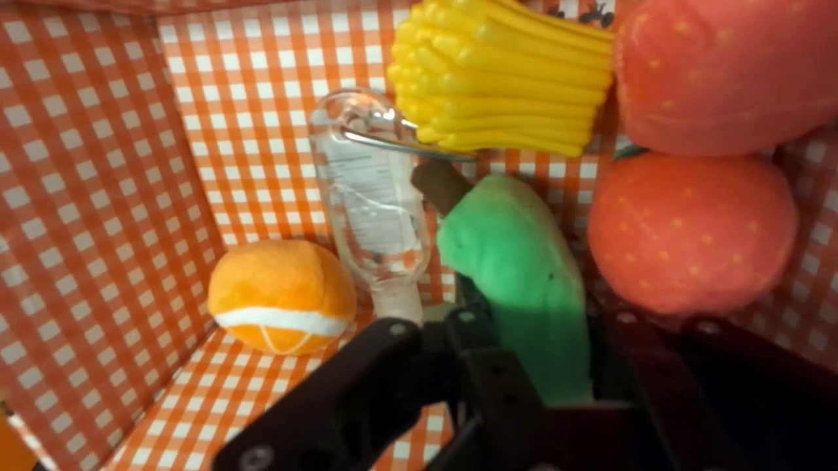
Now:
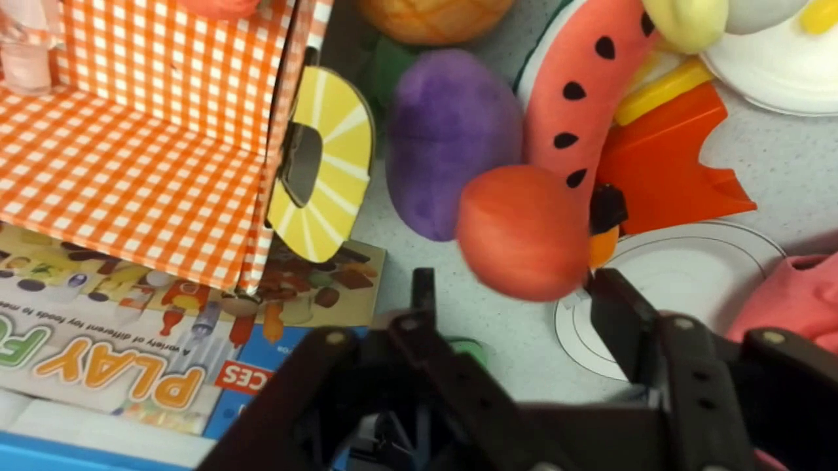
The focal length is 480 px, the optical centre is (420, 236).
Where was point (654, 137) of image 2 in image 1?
out of view
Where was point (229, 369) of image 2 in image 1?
out of view
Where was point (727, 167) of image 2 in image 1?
out of view
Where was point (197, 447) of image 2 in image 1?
out of view
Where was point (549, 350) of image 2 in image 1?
out of view
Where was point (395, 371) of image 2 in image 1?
on the gripper
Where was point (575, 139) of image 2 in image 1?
out of view
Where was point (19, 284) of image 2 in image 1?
out of view
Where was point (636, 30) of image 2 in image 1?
out of view
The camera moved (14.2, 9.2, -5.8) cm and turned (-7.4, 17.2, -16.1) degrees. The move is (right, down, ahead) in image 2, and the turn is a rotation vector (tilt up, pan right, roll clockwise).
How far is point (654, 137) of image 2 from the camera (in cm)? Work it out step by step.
Match in image 1: out of view, so can't triangulate
Depth by eye ~ 25.1 cm
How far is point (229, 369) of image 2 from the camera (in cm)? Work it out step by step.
Match in image 1: out of view, so can't triangulate
Depth by eye ~ 23.2 cm
